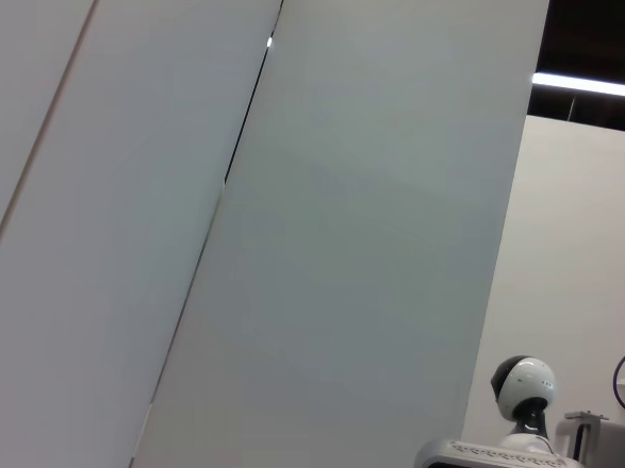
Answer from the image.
As the crow flies, the surface at (x=530, y=137) to the surface at (x=243, y=457) is 252.0 centimetres.
The camera's distance to the surface at (x=73, y=149) comes out to 55.9 centimetres.
Measured in 3D, the distance from the surface at (x=255, y=82) to the surface at (x=589, y=117) is 321.9 centimetres.
